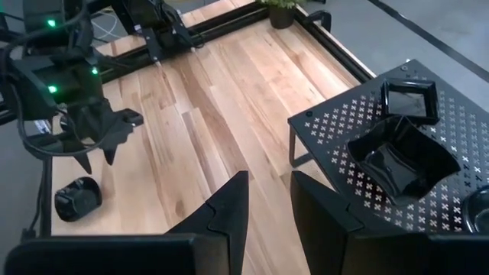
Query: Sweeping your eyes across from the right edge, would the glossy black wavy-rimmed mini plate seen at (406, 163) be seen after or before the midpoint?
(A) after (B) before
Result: (B)
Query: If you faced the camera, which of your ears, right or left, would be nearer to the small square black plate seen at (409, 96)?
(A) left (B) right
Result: (A)
